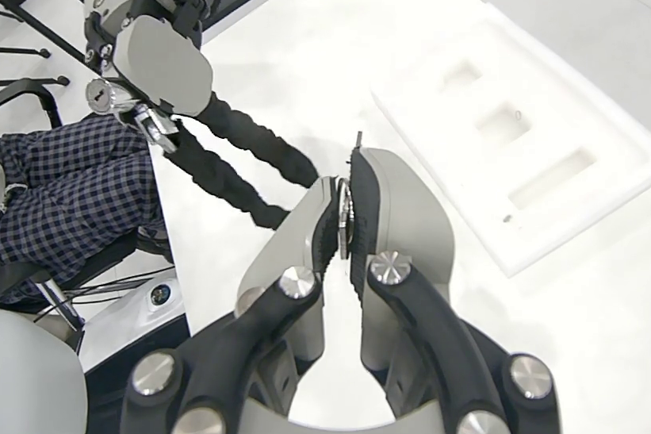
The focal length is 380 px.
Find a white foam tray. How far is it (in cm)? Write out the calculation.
Position in the image: (523, 144)
Endpoints: (441, 186), (584, 78)
Size in the image = sqrt((584 - 441)^2 + (186 - 78)^2) = 179 px
Physical size ≈ 20.7 cm
Distance from the camera = focal length * physical size / size in the image = 380 * 20.7 / 179 = 43.9 cm
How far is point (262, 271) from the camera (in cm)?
9.2
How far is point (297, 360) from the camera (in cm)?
8.3
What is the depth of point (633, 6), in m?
1.150
